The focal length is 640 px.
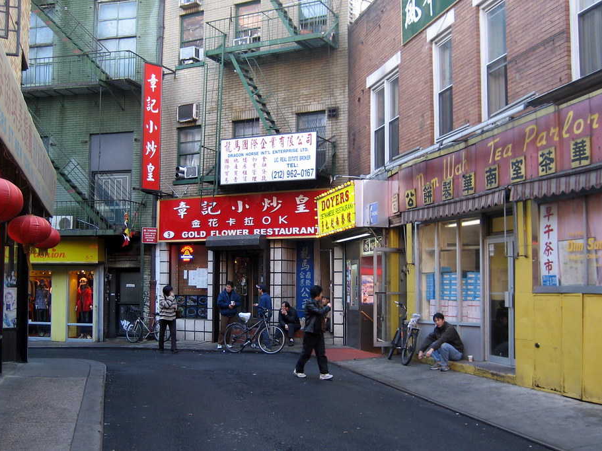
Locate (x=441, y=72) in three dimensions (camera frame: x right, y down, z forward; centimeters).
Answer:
(289, -317, 1310)

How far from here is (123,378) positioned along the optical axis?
447 inches

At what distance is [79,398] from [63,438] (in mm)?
2328

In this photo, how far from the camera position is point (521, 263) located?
9.89 metres

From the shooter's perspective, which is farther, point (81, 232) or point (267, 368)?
point (81, 232)

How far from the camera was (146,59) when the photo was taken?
20.7m

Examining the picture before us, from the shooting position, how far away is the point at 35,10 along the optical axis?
2129cm

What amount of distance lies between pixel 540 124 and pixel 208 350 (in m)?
10.4

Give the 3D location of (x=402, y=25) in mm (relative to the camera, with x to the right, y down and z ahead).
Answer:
(2286, -4526, 14342)

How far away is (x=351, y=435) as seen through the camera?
23.6 feet

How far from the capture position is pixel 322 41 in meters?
17.6

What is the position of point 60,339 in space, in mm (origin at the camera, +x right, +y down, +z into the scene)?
(-7674, 3648, 20415)

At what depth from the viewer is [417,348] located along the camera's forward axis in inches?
515

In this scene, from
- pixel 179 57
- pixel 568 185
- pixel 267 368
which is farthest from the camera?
pixel 179 57

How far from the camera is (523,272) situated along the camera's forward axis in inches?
387

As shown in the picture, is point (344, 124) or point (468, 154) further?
point (344, 124)

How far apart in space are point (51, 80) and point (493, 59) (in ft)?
50.7

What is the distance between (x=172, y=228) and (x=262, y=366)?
25.8 ft

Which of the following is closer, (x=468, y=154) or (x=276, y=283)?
(x=468, y=154)

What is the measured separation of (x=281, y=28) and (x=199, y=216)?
6.12 meters

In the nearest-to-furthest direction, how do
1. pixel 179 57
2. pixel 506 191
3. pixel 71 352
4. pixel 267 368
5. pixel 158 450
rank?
pixel 158 450 → pixel 506 191 → pixel 267 368 → pixel 71 352 → pixel 179 57

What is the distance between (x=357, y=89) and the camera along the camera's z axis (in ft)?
56.1

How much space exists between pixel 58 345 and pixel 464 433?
1486cm
